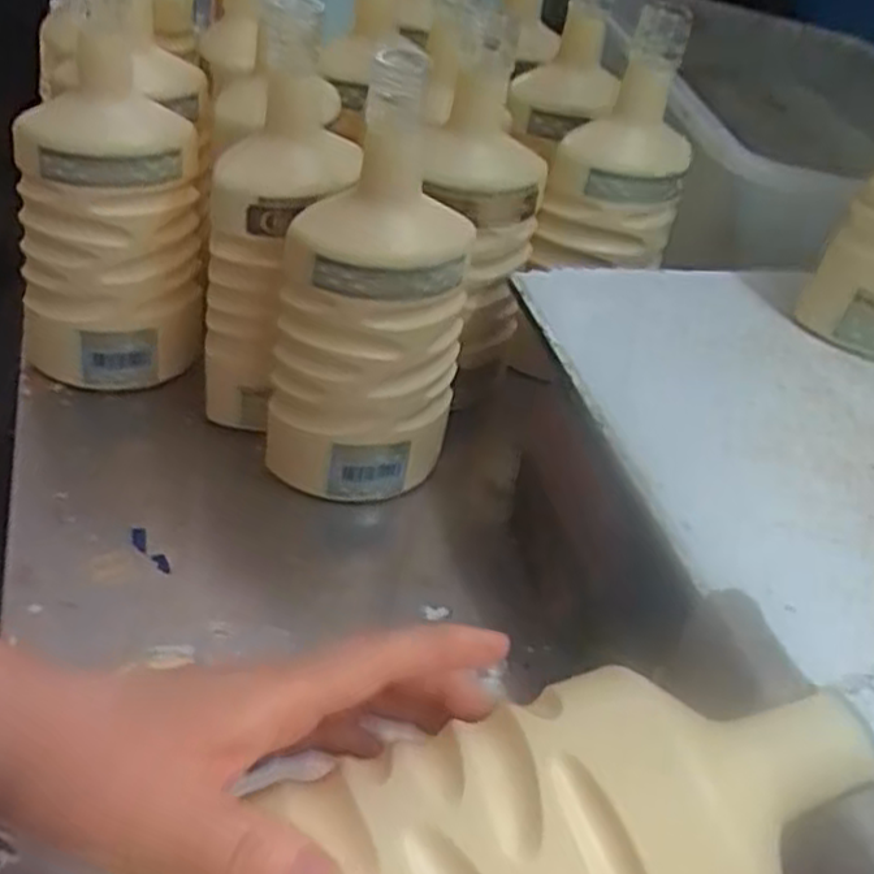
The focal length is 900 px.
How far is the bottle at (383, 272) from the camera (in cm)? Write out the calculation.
Edge pixels: (406, 46), (345, 502)
Real span ≈ 25.6 cm
Apparent span = √((406 - 345)² + (502 - 46)²) = 460 px
Distance from the camera = focal length · real span / apparent span = 900 · 25.6 / 460 = 50.1 cm
